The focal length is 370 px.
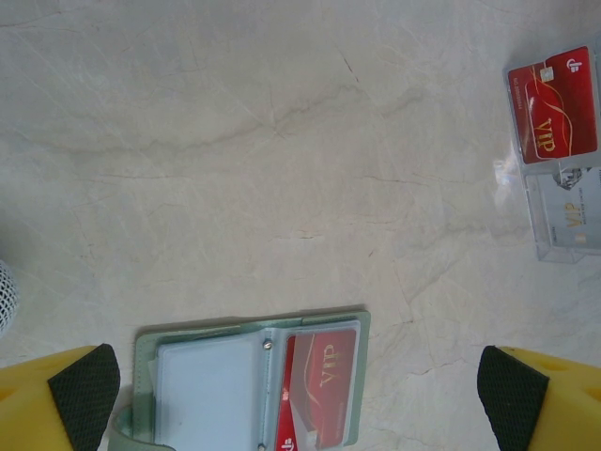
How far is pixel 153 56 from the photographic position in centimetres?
18.4

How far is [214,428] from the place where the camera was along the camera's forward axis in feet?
0.738

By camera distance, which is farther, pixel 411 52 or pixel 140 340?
pixel 411 52

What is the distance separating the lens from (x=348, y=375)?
259 millimetres

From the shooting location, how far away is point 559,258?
365 mm

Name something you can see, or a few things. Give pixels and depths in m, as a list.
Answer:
- red VIP card (324,381): 0.250 m

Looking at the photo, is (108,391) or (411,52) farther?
(411,52)

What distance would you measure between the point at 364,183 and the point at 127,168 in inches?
6.01

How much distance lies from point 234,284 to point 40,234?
0.101m

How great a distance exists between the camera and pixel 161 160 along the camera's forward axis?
7.59 inches

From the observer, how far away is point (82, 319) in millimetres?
184

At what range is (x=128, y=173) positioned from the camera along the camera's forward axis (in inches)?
7.30

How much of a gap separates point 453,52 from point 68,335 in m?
0.320

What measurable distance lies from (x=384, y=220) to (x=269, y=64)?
0.134 meters

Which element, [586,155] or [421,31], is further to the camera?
[586,155]

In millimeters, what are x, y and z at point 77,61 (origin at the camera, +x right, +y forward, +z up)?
(-101, 169, 77)

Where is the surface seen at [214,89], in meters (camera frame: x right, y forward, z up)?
(-0.044, 0.201, 0.075)

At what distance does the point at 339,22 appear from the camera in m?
0.233
